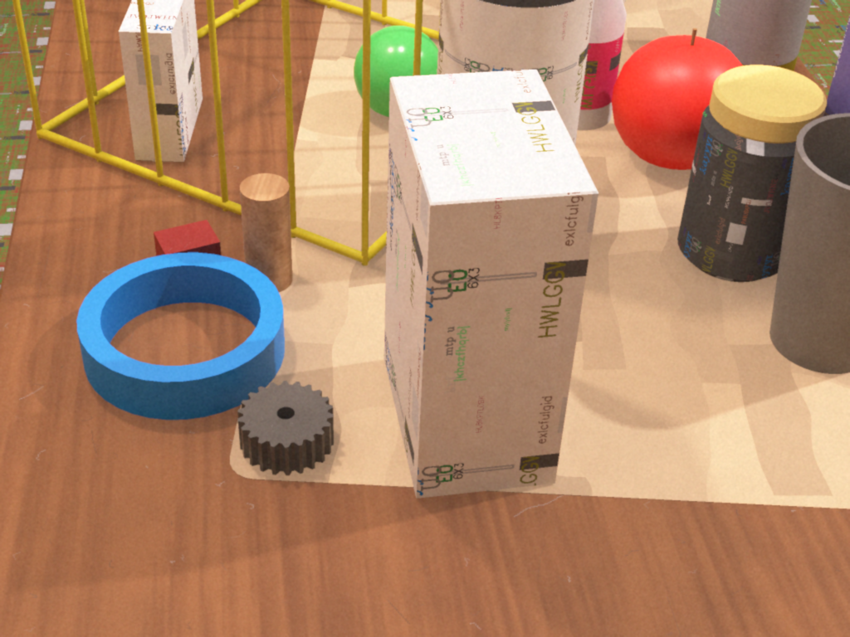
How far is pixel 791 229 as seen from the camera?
59.6 centimetres

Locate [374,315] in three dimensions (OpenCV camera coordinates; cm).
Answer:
(-2.6, -0.1, 65.0)

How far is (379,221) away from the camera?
28.11 inches

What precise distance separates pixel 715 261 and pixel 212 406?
0.276m

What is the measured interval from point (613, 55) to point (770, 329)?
216 mm

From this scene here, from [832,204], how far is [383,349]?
223 millimetres

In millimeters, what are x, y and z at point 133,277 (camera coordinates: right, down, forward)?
(-145, -20, 628)

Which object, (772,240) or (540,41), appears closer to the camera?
(540,41)

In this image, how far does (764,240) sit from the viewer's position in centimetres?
65.9

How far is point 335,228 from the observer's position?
2.321 feet

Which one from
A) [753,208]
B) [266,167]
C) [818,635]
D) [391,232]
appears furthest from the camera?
[266,167]

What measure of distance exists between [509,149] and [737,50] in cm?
41.2

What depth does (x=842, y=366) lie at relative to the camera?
2.047 feet

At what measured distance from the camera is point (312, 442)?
55.4 centimetres

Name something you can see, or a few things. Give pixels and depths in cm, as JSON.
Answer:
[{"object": "jar", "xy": [745, 171], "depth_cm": 63.3}]

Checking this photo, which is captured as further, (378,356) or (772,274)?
(772,274)

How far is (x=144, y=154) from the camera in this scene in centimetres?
74.9

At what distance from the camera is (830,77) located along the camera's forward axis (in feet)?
7.823
